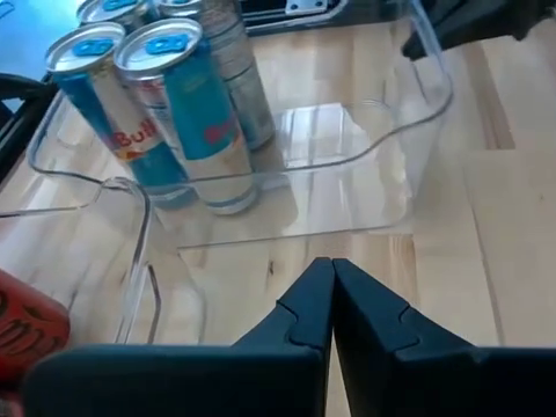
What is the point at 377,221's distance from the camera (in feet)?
0.92

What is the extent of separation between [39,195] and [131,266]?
15.6cm

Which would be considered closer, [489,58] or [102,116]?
[102,116]

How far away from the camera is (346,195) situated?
300mm

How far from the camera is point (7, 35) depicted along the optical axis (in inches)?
106.22

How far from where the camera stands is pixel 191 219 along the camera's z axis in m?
0.32

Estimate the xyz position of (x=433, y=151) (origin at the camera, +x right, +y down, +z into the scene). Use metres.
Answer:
(0.131, -0.048, 0.308)

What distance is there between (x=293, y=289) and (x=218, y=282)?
20.3cm

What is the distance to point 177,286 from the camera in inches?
11.11

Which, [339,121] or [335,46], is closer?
[339,121]

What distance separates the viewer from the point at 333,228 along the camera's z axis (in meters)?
0.28

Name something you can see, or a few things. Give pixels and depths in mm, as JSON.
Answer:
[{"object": "blue cans", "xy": [161, 105], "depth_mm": 227}]

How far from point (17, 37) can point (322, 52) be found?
3033mm

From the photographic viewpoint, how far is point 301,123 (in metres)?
0.36

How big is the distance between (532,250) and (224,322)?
213mm

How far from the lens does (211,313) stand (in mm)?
264

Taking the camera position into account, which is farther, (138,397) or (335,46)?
(335,46)

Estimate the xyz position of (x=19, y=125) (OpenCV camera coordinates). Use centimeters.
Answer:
(-28.6, -9.2, 42.8)
